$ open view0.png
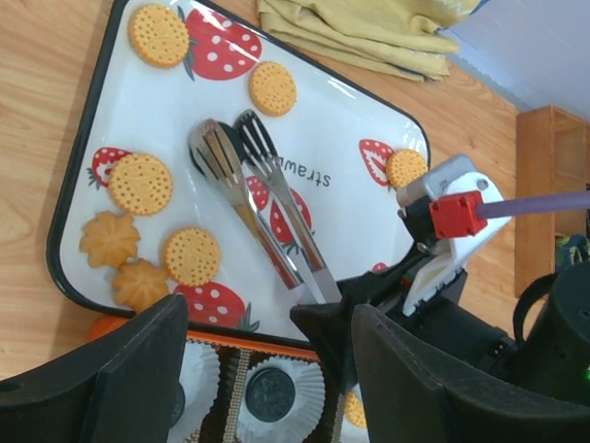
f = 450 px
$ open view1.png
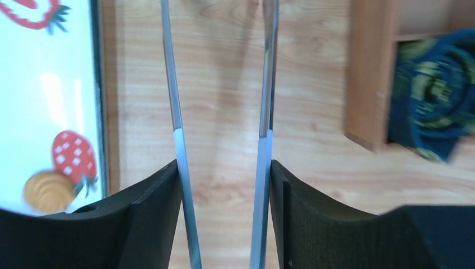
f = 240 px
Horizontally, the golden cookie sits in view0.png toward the left.
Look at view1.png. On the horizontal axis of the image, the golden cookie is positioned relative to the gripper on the left.
